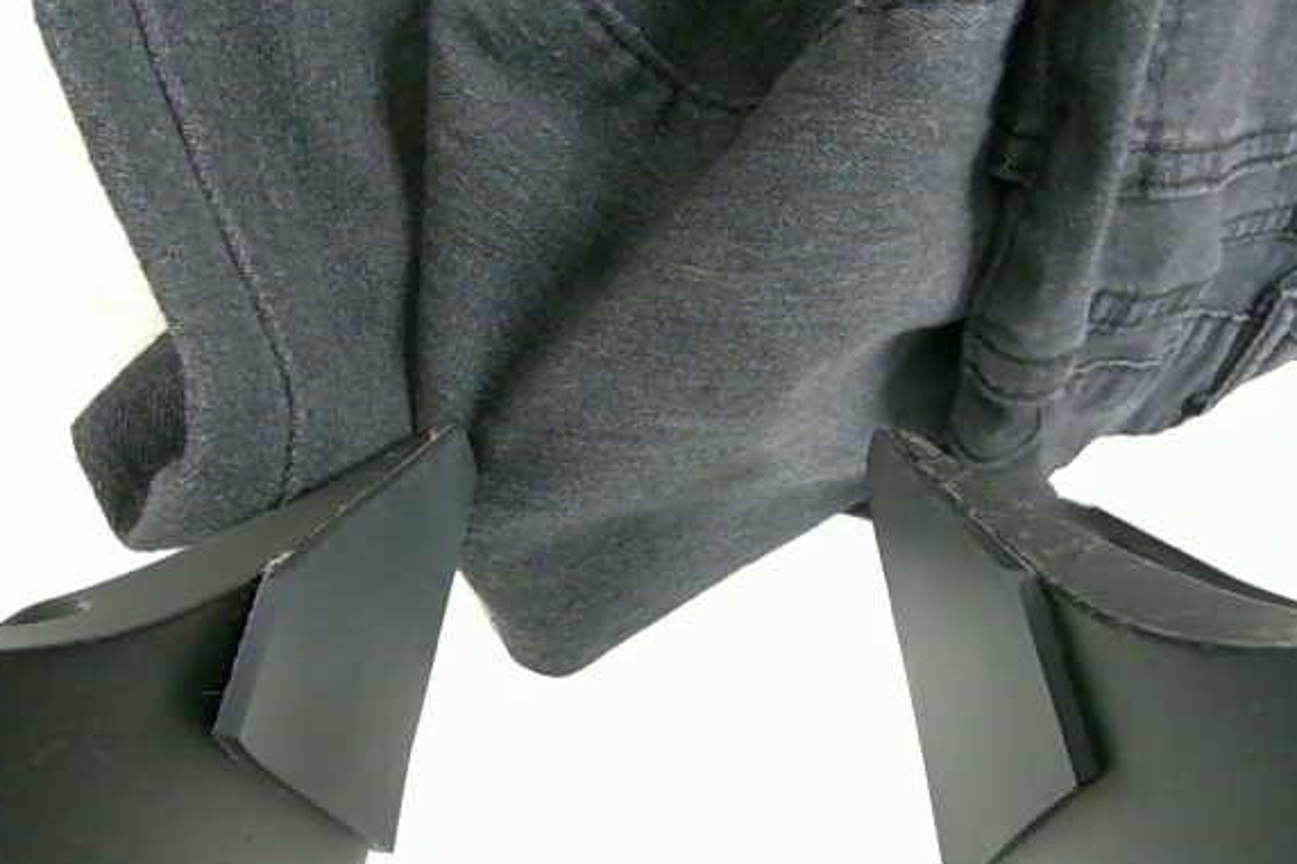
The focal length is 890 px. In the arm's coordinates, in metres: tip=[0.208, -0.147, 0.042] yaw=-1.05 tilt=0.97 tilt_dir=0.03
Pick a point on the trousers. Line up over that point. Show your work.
Trousers: at (649, 248)
Where the gripper would land: (663, 445)
Offset right in the picture ~ -0.010 m
Offset up in the picture ~ 0.033 m
Picture right, in the arm's axes = (cos(yaw), sin(yaw)) = (cos(-1.05), sin(-1.05)) = (0.498, -0.867)
Picture up, in the arm's axes = (-sin(yaw), cos(yaw)) = (0.867, 0.498)
Move = offset right * picture right + offset up * picture up = -0.010 * (0.498, -0.867) + 0.033 * (0.867, 0.498) = (0.024, 0.025) m
Target = tip + move = (0.208, -0.147) + (0.024, 0.025) = (0.232, -0.122) m
Length of the move = sqrt(0.024**2 + 0.025**2) = 0.035 m
Already lined up (within 0.02 m)? 0.035 >= 0.02, so no
